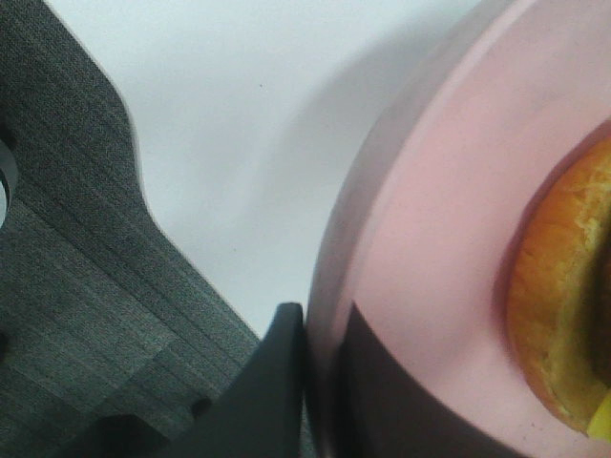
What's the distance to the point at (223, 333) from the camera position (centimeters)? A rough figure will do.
109

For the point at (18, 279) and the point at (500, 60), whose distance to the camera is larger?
point at (18, 279)

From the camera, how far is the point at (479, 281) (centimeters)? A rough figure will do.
14

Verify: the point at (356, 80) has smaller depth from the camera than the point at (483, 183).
no

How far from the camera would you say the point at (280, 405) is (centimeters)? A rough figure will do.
7

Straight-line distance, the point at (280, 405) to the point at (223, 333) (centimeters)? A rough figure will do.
107

